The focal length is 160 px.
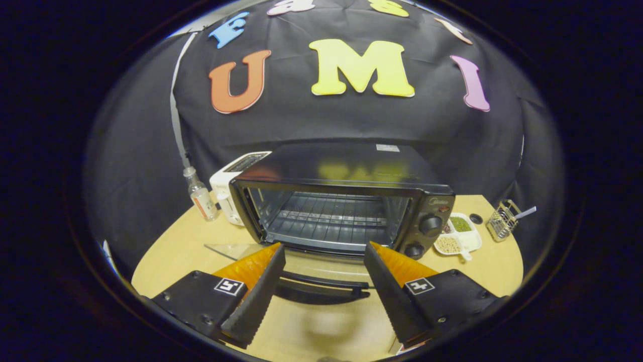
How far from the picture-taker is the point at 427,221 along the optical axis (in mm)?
176

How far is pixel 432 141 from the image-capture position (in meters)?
0.466

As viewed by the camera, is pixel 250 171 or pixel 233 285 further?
pixel 250 171

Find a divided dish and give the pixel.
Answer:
(459, 237)

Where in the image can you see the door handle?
(321, 283)

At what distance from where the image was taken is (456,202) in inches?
15.42

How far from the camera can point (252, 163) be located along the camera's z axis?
411 mm

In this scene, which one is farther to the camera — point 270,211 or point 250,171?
point 270,211

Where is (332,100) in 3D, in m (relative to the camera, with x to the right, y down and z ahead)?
(0.021, -0.319, 0.475)

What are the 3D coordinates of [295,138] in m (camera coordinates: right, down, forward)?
(-0.108, -0.183, 0.545)

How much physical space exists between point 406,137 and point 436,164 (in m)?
0.174

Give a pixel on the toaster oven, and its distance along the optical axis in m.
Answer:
(346, 201), 0.404 m

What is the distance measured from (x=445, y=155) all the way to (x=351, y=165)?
479 millimetres

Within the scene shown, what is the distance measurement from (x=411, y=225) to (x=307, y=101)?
0.518 meters

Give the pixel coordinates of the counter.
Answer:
(171, 251)

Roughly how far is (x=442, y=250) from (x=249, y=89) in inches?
32.48

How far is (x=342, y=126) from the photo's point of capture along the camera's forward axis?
0.508m

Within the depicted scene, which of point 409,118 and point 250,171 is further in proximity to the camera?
point 409,118

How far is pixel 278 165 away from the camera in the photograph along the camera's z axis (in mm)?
275

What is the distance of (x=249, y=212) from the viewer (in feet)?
0.857

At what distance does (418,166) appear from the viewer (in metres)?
0.230
